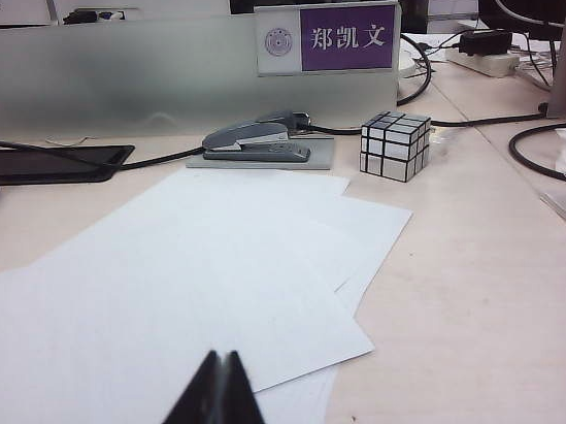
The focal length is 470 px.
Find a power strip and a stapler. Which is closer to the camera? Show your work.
Power strip: at (494, 65), depth ~ 84.5 cm
Stapler: at (261, 139), depth ~ 58.0 cm
Compare the depths: 58.0 < 84.5
Closer to the camera: stapler
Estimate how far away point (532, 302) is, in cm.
33.7
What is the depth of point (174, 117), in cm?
69.0
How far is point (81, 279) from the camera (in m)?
0.399
